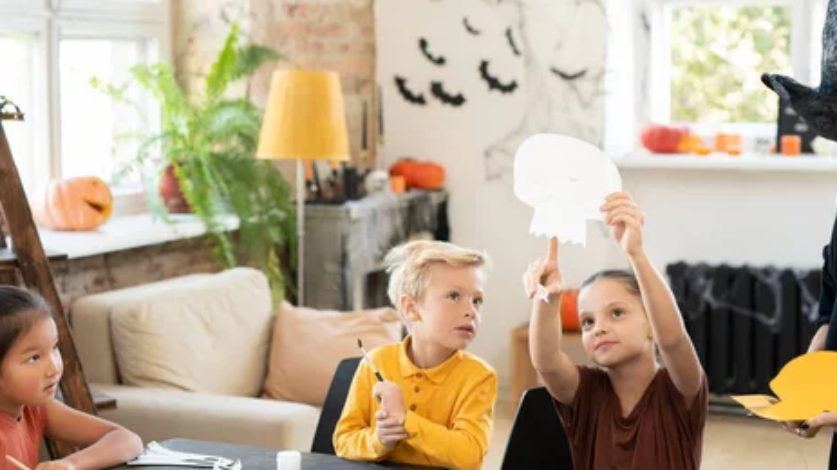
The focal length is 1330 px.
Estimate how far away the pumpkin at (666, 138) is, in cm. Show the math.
Endpoints: (639, 134), (685, 138)
True size ≈ 19.7 cm
Size in the image = √((685 − 639)² + (138 − 134)²) = 46 px
Depth = focal length × true size ÷ size in the image = 1330 × 19.7 ÷ 46 = 569.6 cm
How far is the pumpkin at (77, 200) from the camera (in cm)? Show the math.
Endpoints: (33, 205), (113, 204)
True size ≈ 26.8 cm
Size in the image = √((113 − 33)² + (205 − 204)²) = 80 px
Depth = focal length × true size ÷ size in the image = 1330 × 26.8 ÷ 80 = 445.6 cm
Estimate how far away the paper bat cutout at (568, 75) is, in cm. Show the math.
Endpoints: (549, 69), (587, 71)
True size ≈ 16.7 cm
Size in the image = √((587 − 549)² + (71 − 69)²) = 38 px
Depth = focal length × true size ÷ size in the image = 1330 × 16.7 ÷ 38 = 584.5 cm
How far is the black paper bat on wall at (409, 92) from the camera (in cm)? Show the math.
Endpoints: (393, 77), (426, 104)
True size ≈ 19.3 cm
Size in the image = √((426 − 393)² + (104 − 77)²) = 43 px
Depth = focal length × true size ÷ size in the image = 1330 × 19.3 ÷ 43 = 597.0 cm
